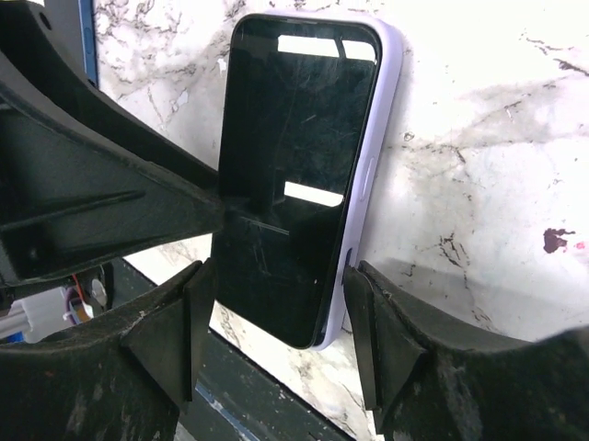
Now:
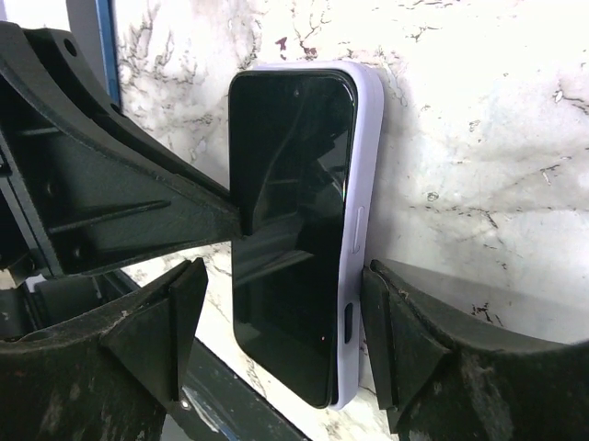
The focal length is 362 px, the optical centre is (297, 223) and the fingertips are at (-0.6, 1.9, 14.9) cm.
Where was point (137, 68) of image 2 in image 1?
[116, 17]
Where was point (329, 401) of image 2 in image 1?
[312, 342]
